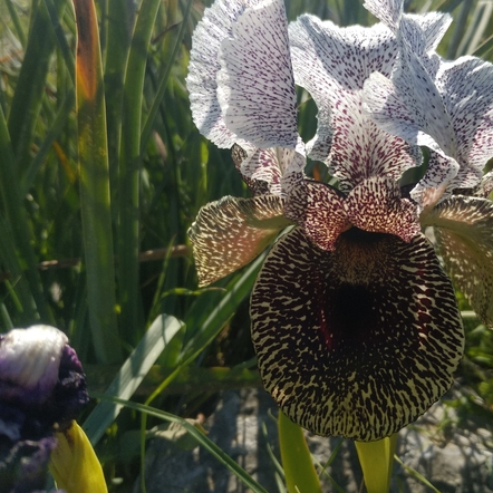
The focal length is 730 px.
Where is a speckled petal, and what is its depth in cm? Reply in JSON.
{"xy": [356, 331], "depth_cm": 21.8}
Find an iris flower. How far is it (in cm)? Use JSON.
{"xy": [361, 220], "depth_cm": 22.7}
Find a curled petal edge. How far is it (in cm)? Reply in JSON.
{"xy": [480, 252], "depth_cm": 24.5}
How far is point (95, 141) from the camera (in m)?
0.27
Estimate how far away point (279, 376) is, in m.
0.22
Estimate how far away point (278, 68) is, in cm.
24.6
